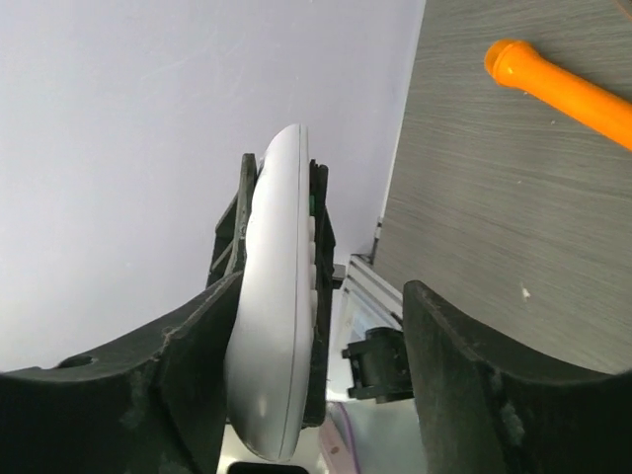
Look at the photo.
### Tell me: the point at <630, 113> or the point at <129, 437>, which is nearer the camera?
the point at <129, 437>

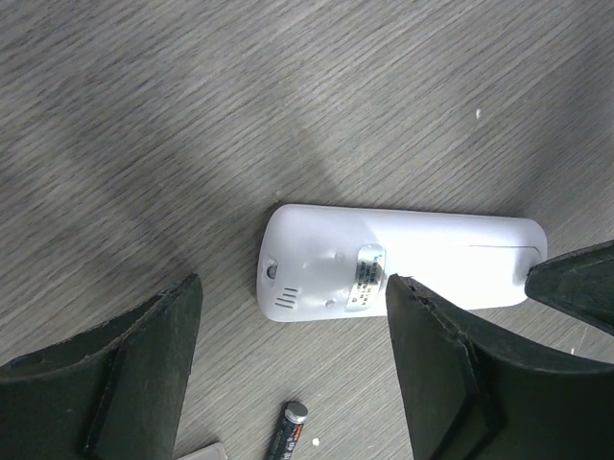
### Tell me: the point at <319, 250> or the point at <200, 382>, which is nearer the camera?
the point at <319, 250>

